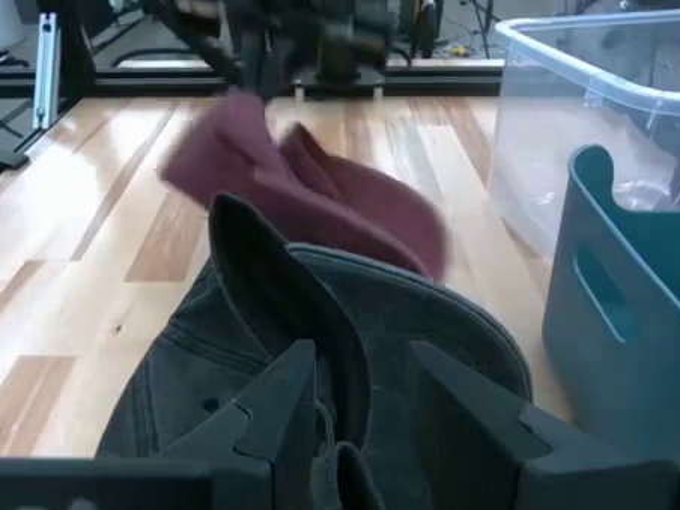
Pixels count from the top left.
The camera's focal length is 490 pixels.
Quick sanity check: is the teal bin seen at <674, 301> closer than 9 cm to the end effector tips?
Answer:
No.
